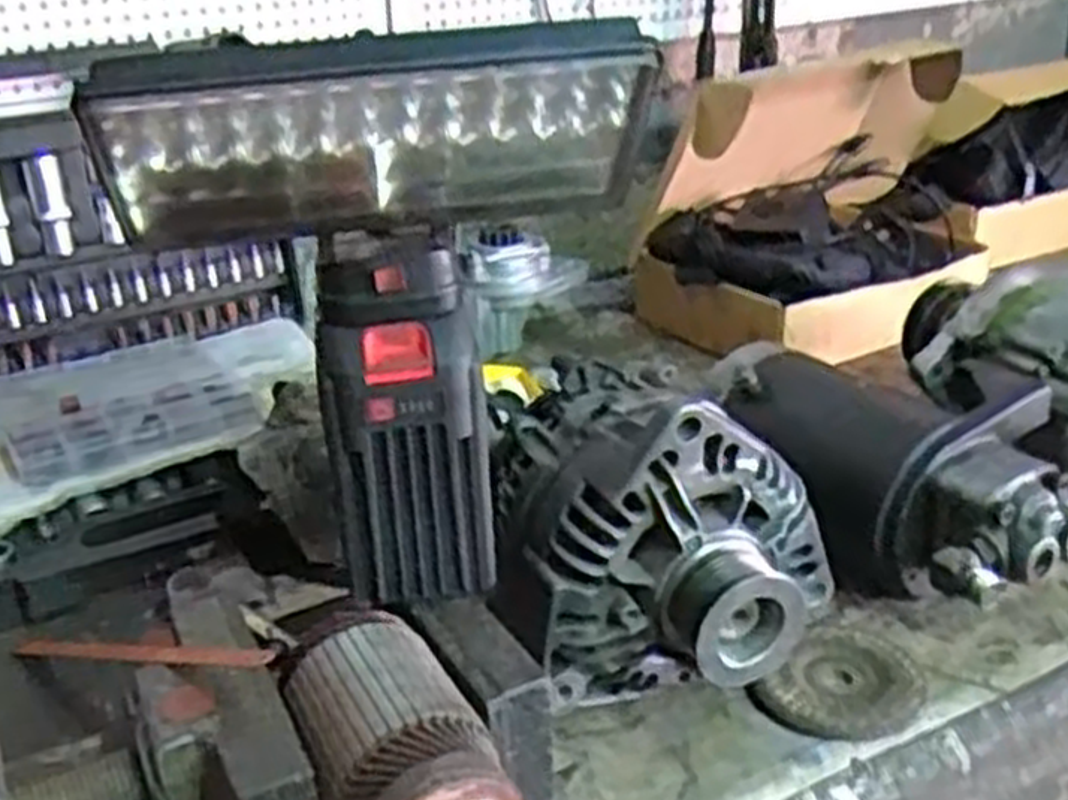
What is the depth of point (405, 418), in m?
0.535
